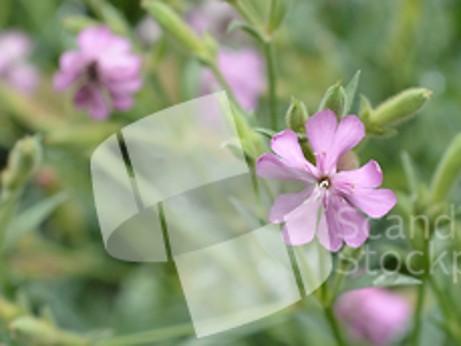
camera to the seed pod at (451, 163) distance pls
I need it in cm. Roughly is fine.
Answer:
27 centimeters
Looking at this photo, what's the depth of the pink flower at (325, 184), in cm? Roughly is fine.
Answer:
24 centimeters
What's the camera depth reading for the surface at (95, 77), in cm? Roughly is fine.
Answer:
28 centimeters
I'm checking: the surface at (200, 190) further than 18 centimeters from the camera?
Answer:
yep
What's the z-distance of the surface at (119, 174) from the camera, in cm? Roughly is fine.
Answer:
30 centimeters
